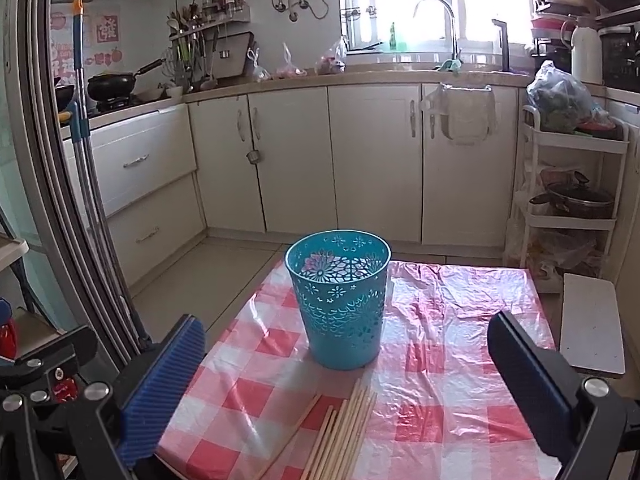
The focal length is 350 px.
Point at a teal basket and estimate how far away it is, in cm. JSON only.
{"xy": [341, 300], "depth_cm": 38.5}
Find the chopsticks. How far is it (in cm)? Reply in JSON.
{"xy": [330, 447], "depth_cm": 33.3}
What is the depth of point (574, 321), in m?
0.678
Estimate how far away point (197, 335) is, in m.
0.104
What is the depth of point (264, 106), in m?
1.401
